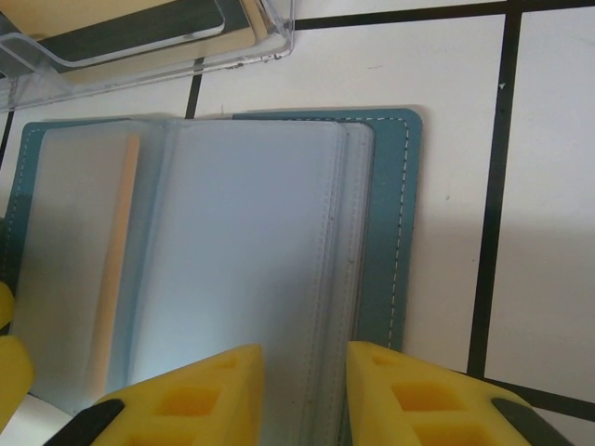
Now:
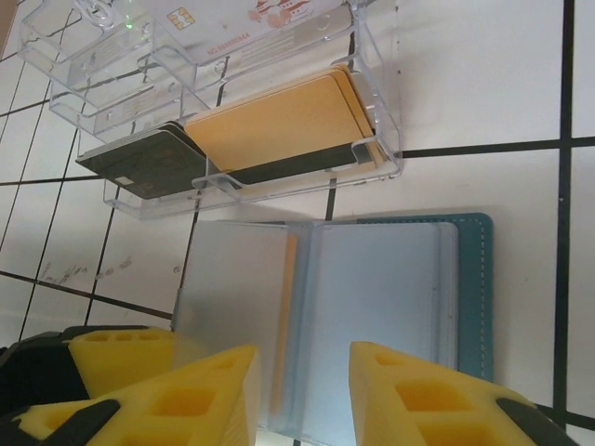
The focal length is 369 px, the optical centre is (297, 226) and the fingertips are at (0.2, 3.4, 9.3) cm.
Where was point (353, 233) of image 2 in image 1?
[224, 133]
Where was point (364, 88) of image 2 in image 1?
out of view
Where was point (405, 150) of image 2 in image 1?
[299, 18]
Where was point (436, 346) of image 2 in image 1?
[327, 297]
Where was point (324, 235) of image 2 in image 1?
[181, 135]
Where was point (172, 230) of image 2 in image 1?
out of view
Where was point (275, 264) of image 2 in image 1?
[108, 178]
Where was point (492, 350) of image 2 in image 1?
[405, 305]
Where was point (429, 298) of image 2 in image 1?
[322, 231]
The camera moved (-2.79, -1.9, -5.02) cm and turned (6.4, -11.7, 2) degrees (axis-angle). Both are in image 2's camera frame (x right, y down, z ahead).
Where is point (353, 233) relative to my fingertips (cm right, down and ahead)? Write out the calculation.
In image 1: (224, 133)
Lens distortion: small
Corrected for the turn = (224, 133) rotated by (-6.4, 11.7, -2) degrees = (299, 178)
Shift in y = 178 − 233 = -55 px
Pixels from centre = 178 − 226 = -48 px
Depth = (focal length × move down − pixels from centre × move ahead) / shift = (369 × (-1.9) − (-48) × (-5.02)) / (-55) = (-701.1 − 240.96) / (-55) = -942.06 / (-55) = 17.1 cm
Right of the camera = (x − centre x) × depth / focal length = (353 − 297) × 17.1 / 369 = 2.6 cm
Down from the camera = (y − centre y) × depth / focal length = (233 − 226) × 17.1 / 369 = 0.3 cm
From the fingertips = (right, down, depth) − fingertips = (2.6, 0.3, 17.1) − (0.2, 3.4, 9.3) = (2.4, -3.1, 7.8) cm
Between the fingers? no
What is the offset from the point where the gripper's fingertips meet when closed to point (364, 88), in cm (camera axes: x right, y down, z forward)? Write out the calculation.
In image 1: out of view, so can't triangulate
Depth by eye ≈ 15.3 cm
Right of the camera = (x − centre x) × depth / focal length = (364 − 297) × 15.3 / 369 = 2.8 cm
Down from the camera = (y − centre y) × depth / focal length = (88 − 226) × 15.3 / 369 = -5.7 cm
From the fingertips = (right, down, depth) − fingertips = (2.8, -5.7, 15.3) − (0.2, 3.4, 9.3) = (2.6, -9.1, 6.0) cm
Between the fingers? no
